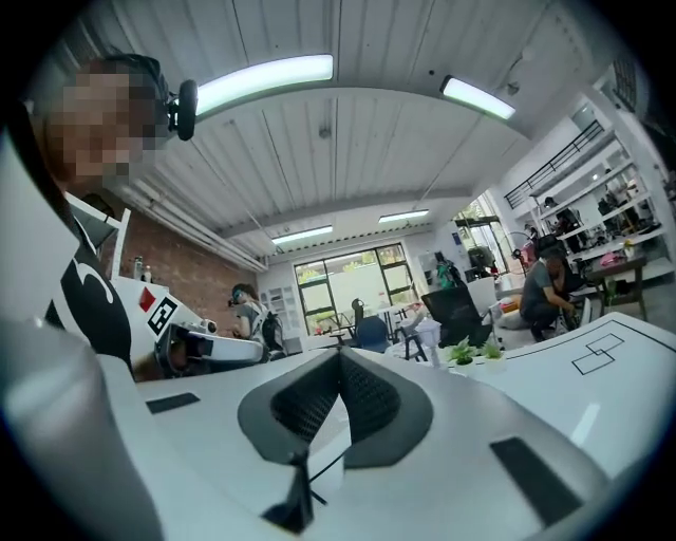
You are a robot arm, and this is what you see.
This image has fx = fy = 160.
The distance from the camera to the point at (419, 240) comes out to 463 cm.
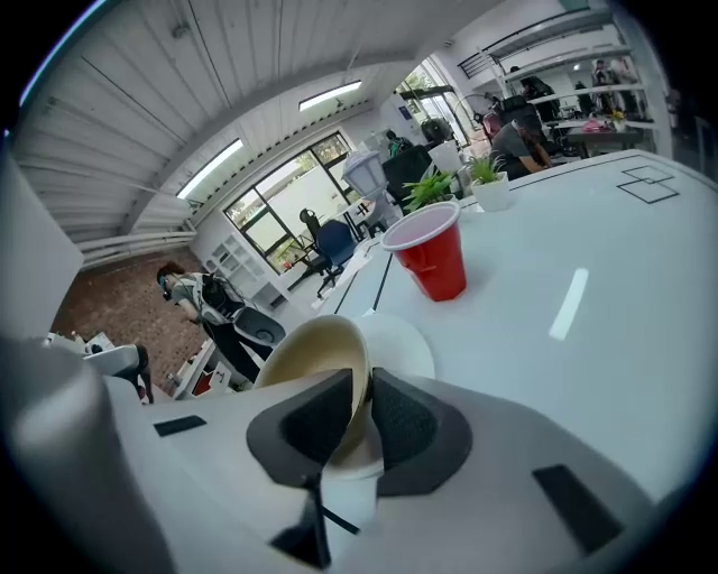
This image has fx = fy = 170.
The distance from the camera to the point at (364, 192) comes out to 27 cm.
